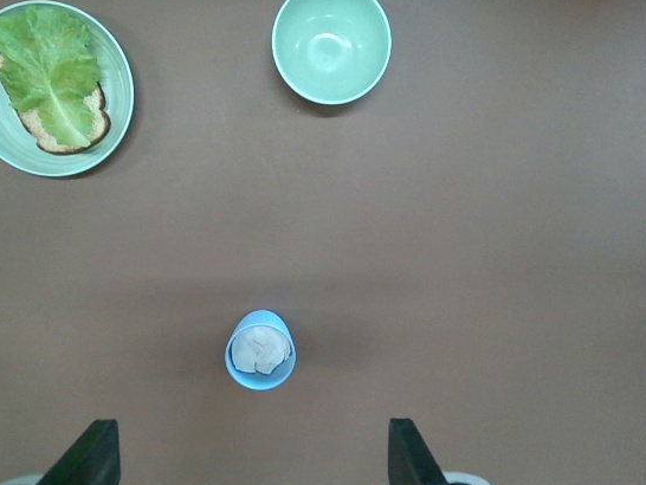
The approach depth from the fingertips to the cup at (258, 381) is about 36.0 centimeters.
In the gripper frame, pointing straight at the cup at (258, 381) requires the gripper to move down.
